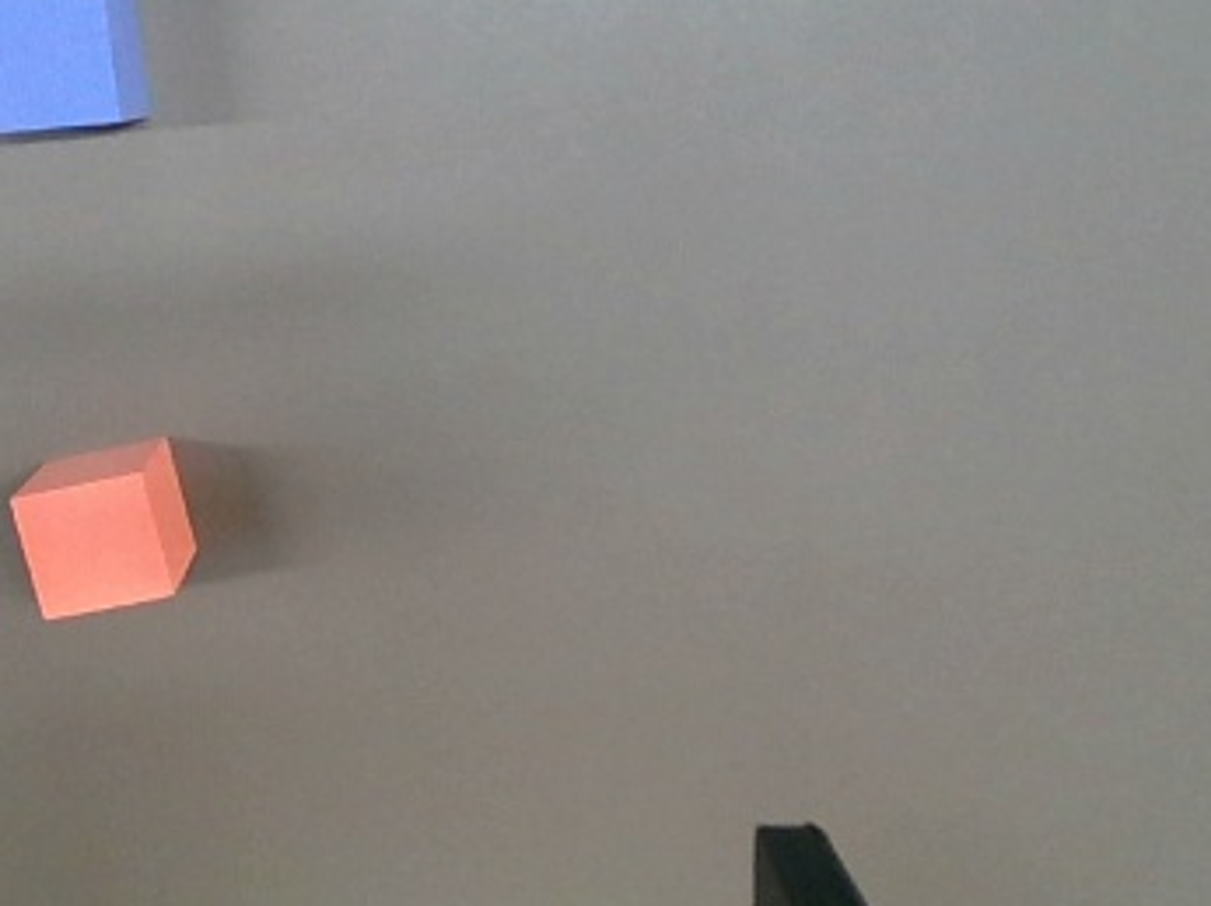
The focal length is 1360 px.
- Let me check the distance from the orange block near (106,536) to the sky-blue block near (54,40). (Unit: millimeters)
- 218 mm
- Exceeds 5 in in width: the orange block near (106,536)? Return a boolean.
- False
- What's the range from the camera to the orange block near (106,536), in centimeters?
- 60.8 cm
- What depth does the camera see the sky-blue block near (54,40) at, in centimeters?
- 55.8 cm
